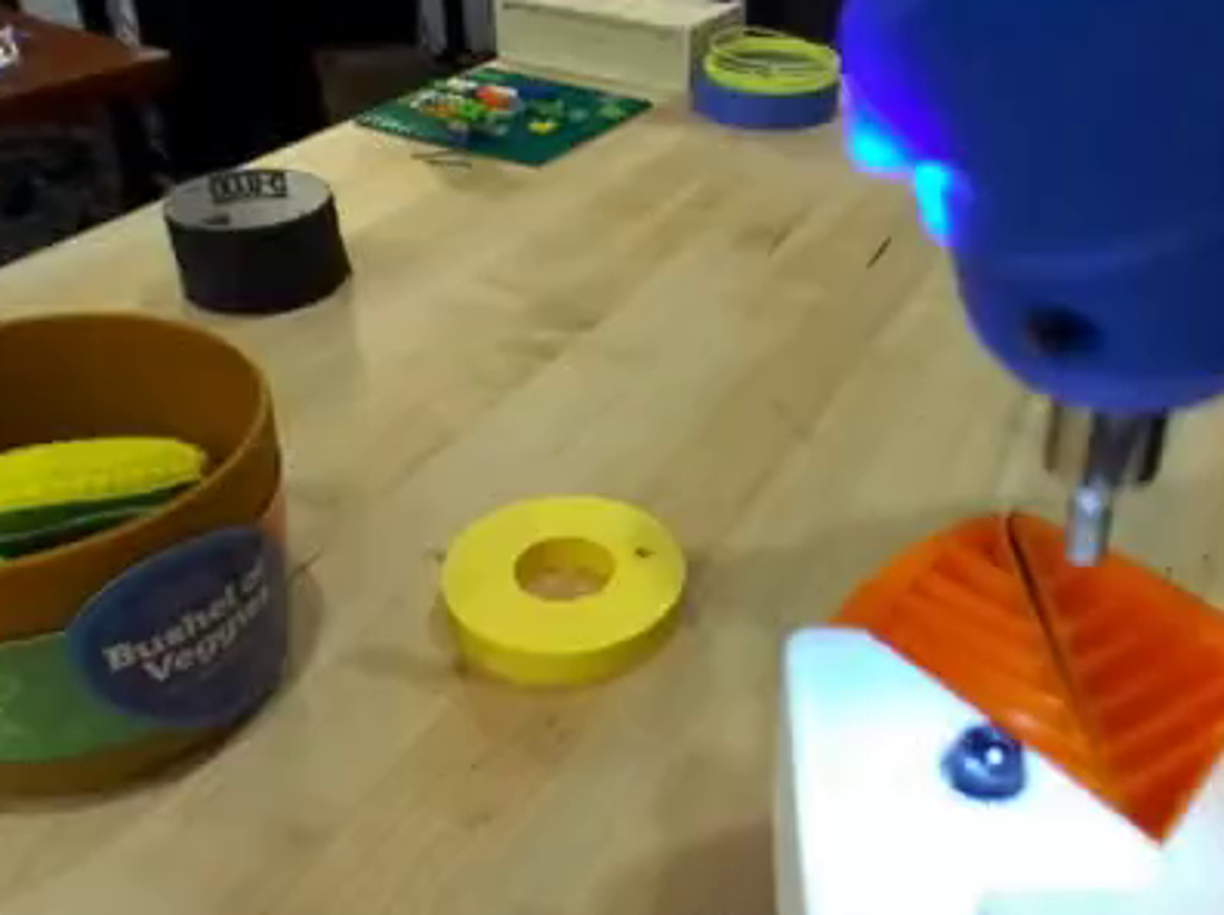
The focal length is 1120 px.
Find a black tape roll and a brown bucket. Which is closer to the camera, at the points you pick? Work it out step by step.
Black tape roll: at (260, 241), depth ~ 56.8 cm
Brown bucket: at (66, 651), depth ~ 29.7 cm
Compare the depths: 29.7 < 56.8
Closer: brown bucket
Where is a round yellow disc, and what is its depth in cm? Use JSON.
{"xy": [562, 586], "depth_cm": 42.3}
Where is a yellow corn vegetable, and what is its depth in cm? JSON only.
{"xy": [41, 494], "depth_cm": 34.4}
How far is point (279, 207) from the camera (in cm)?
59.1
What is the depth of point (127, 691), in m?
0.317
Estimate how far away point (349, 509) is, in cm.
45.8
